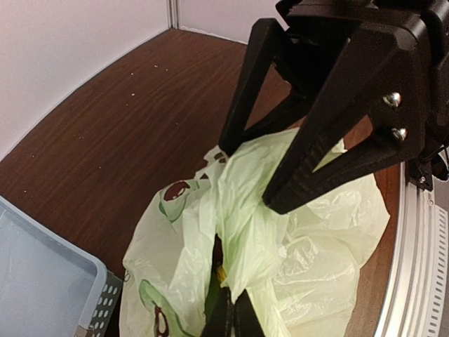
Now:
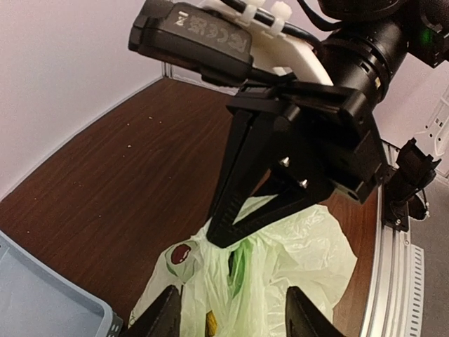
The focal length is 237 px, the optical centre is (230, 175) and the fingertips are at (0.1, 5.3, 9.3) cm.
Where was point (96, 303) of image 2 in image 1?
[90, 261]
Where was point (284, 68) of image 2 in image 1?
out of view
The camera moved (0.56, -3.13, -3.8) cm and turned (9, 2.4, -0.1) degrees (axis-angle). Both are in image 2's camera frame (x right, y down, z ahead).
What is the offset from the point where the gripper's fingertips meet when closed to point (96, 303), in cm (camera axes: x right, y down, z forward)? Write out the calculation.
Same point in image 1: (90, 261)
Lens distortion: too large to triangulate
Depth by eye ~ 20.2 cm
Right of the camera ~ -14.5 cm
Down from the camera ~ 13.8 cm
Offset = (right, down, depth) - fingertips = (-14.5, 13.8, 20.2) - (0.1, 5.3, 9.3) = (-14.6, 8.5, 10.9) cm
Between the fingers? no
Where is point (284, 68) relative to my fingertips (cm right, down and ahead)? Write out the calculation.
Same point in image 1: out of view, so can't triangulate
Depth by eye ~ 11.8 cm
Right of the camera ~ 2.9 cm
Down from the camera ~ -5.9 cm
Offset = (right, down, depth) - fingertips = (2.9, -5.9, 11.8) - (0.1, 5.3, 9.3) = (2.8, -11.2, 2.5) cm
Between the fingers? no
